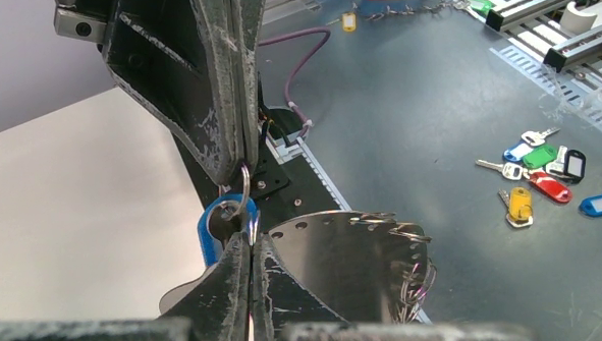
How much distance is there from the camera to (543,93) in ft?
2.118

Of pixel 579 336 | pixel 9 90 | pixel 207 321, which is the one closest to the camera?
pixel 207 321

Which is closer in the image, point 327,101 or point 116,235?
point 116,235

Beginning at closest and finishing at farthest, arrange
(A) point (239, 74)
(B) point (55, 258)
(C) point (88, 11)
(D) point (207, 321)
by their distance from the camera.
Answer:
(D) point (207, 321), (A) point (239, 74), (C) point (88, 11), (B) point (55, 258)

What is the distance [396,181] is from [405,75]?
0.204 metres

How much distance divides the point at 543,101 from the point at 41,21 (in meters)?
0.760

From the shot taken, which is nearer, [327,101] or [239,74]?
[239,74]

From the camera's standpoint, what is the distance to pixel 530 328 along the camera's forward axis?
44.3 centimetres

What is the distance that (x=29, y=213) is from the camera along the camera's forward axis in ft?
1.891

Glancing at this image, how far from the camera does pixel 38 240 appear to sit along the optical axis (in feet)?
1.797

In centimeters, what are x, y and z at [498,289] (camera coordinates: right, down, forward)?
(20.3, 12.4, 47.0)

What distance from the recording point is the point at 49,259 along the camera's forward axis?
1.736ft

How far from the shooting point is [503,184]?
552 millimetres

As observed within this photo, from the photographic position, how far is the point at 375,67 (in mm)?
707

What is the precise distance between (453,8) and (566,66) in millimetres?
214

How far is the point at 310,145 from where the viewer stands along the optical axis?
2.016 ft

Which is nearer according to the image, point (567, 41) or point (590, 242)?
point (590, 242)

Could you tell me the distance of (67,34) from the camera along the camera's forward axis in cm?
16.9

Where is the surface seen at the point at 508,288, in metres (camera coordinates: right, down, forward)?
(0.214, 0.123, 0.470)

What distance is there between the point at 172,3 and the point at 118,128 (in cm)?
56.4

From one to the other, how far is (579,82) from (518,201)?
0.241 meters

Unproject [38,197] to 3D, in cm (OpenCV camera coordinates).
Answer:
(-37.9, 3.9, 59.3)

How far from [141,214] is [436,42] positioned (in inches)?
20.94
